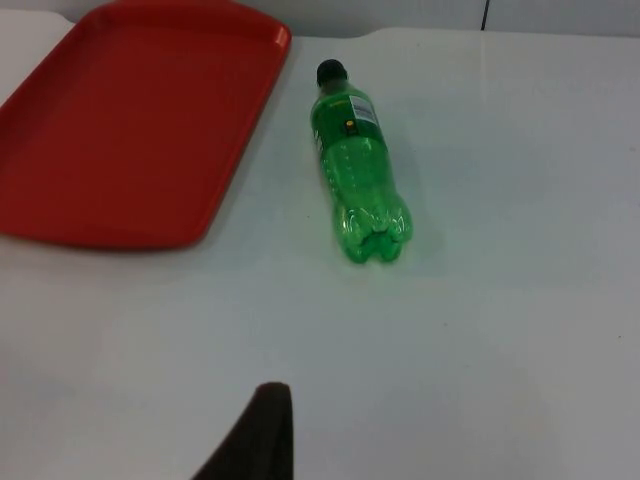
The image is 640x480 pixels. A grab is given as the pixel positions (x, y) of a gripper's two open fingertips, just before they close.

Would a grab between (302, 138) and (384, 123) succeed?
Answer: Yes

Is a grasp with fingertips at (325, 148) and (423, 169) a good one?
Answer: No

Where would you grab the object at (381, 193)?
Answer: [[305, 151], [391, 139]]

